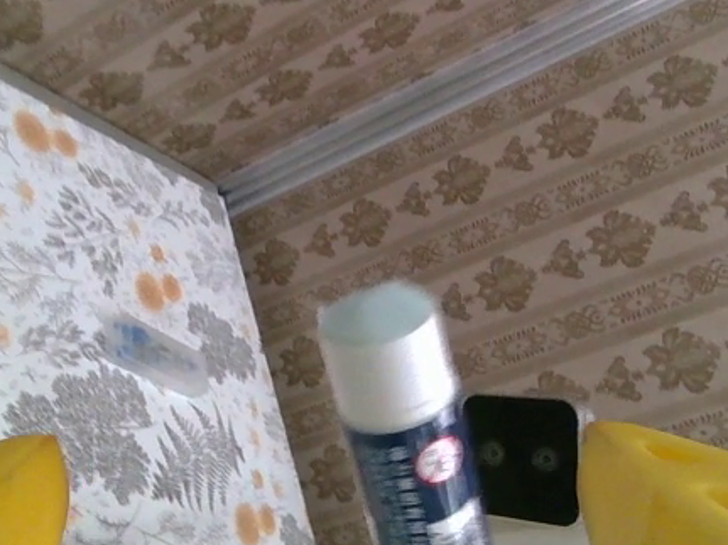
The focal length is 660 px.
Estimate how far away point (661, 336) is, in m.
0.692
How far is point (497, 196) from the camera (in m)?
0.802
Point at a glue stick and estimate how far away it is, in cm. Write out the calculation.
Location: (391, 372)
Edges: (359, 474), (468, 444)
Size in the image = sqrt((468 - 359)^2 + (474 - 444)^2) = 113 px
True size: about 2.2 cm
Distance from the camera = focal length * true size / size in the image = 660 * 2.2 / 113 = 12.8 cm
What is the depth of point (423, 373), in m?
0.122
